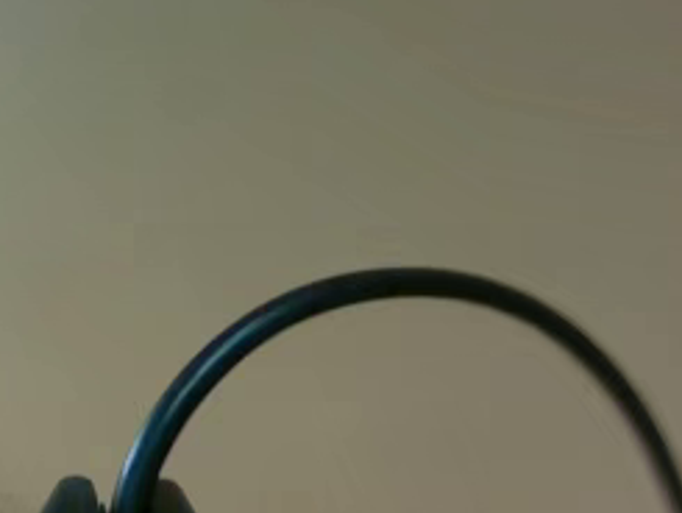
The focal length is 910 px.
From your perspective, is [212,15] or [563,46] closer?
[563,46]

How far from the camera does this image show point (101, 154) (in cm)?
63.1

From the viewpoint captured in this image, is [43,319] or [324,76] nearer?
[324,76]

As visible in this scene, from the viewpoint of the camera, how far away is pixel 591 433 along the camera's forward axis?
67.5cm

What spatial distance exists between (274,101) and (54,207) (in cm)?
21.6

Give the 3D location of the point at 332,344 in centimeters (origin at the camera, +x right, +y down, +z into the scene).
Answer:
(-0.9, 6.4, 68.8)

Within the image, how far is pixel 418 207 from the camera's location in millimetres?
593

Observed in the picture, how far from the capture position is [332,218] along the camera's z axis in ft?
2.02

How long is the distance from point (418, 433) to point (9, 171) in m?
0.37

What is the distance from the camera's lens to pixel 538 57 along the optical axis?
513 millimetres

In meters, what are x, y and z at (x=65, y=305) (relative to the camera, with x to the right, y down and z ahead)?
(-0.232, 0.043, 0.741)

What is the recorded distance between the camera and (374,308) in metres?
0.66

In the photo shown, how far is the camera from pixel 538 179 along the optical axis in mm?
560

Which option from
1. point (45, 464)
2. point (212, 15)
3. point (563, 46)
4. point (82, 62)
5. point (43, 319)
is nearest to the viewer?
point (563, 46)

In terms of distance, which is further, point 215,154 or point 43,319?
point 43,319

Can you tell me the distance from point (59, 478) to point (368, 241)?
0.48 metres

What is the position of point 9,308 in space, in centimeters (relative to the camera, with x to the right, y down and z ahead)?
(-29.0, 4.8, 76.3)

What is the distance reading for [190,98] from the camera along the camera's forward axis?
22.98 inches

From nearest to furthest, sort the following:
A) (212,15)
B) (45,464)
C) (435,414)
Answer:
(212,15) → (435,414) → (45,464)

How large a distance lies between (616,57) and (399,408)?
31.5cm

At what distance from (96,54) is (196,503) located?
46.8 centimetres

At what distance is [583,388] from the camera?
0.65 meters

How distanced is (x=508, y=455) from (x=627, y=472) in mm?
77
